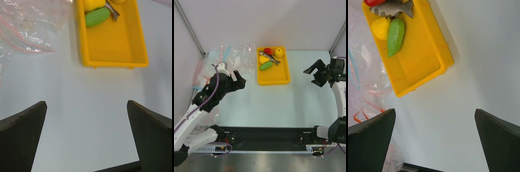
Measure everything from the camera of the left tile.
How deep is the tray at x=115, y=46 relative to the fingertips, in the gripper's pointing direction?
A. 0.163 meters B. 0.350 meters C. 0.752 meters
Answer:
B. 0.350 meters
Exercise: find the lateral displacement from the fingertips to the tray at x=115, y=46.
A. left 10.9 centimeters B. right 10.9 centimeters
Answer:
B. right 10.9 centimeters
